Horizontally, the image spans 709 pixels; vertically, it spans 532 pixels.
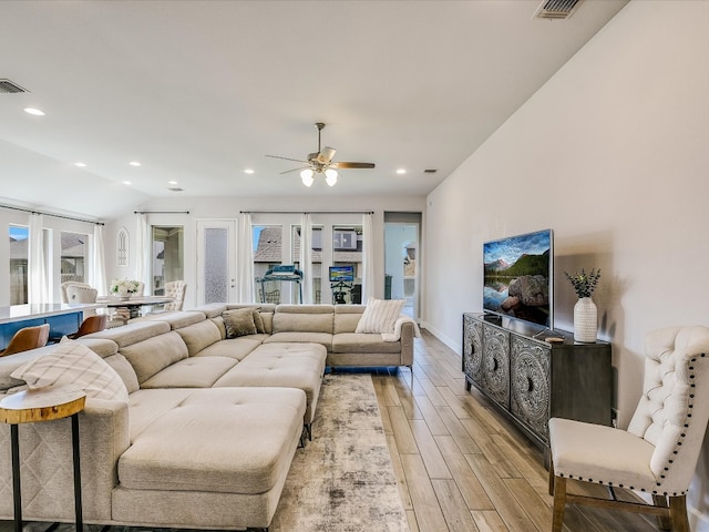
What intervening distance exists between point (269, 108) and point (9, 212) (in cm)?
511

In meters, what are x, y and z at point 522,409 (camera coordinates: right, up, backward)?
(1.21, -1.04, -2.50)

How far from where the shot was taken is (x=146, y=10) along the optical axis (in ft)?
6.69

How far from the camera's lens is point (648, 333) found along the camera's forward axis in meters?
1.74

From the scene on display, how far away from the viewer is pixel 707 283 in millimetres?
1593

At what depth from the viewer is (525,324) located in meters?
2.93

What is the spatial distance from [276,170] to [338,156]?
3.95ft

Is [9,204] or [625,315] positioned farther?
[9,204]

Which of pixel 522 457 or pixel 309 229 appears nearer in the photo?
pixel 522 457

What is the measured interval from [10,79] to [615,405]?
16.4 ft

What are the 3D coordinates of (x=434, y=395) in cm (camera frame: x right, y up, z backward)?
(83, -133, -356)

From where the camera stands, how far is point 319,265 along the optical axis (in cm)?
765

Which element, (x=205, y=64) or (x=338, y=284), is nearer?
(x=205, y=64)

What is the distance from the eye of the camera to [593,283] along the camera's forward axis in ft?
7.14

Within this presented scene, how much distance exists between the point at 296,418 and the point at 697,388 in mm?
1886

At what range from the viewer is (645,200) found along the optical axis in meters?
1.93

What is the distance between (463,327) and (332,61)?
9.31 feet

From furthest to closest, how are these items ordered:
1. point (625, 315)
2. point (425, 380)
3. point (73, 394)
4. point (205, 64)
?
point (425, 380) > point (205, 64) > point (625, 315) > point (73, 394)

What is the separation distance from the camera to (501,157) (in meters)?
3.78

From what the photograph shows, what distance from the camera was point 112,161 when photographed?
5027 millimetres

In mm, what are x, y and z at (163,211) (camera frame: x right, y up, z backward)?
(-4171, 1197, -7551)

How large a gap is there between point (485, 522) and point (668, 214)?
1.84 m

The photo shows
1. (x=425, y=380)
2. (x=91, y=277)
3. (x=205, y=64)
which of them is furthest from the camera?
(x=91, y=277)
